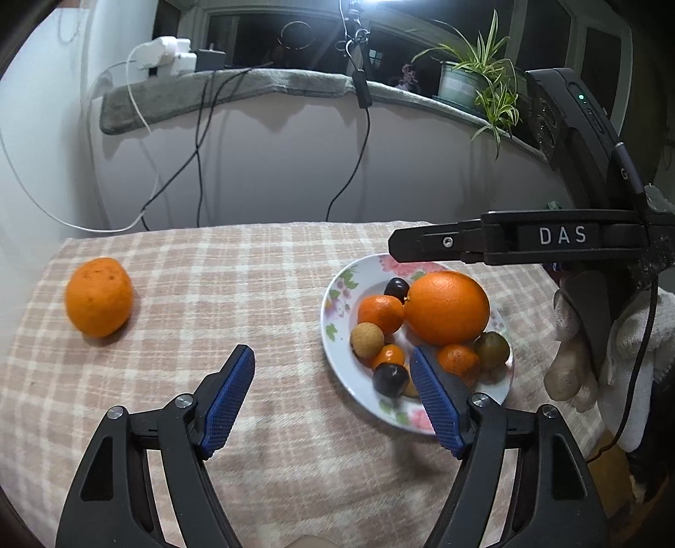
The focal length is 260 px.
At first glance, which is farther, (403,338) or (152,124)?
(152,124)

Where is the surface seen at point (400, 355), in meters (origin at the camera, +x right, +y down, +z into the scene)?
(0.051, 0.056, 0.181)

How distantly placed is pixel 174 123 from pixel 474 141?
0.582 meters

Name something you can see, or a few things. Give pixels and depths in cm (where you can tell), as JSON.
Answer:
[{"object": "potted plant", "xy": [473, 84], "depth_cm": 37.3}, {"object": "lone orange", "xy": [99, 296]}, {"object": "grey cover", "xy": [236, 90], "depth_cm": 29.5}, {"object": "flowered white plate", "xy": [333, 307], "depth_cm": 20.1}, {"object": "tablecloth", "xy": [253, 273], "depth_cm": 25.1}]

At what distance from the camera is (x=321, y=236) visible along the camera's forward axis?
1.034 ft

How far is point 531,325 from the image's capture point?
25.9cm

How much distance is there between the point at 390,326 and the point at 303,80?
1.212 feet

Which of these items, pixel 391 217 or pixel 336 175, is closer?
pixel 336 175

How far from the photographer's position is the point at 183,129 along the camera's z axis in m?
0.314

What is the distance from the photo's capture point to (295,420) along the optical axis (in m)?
0.159

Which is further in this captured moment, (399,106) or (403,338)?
(399,106)

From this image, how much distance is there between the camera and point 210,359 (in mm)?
179

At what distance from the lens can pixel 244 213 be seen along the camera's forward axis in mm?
462

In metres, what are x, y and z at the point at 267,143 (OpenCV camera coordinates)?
(-0.108, -0.227, 0.378)

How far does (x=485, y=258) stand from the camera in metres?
0.087

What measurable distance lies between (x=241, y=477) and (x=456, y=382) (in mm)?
139

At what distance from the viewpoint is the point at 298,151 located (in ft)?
1.322

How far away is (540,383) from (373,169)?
44.2cm
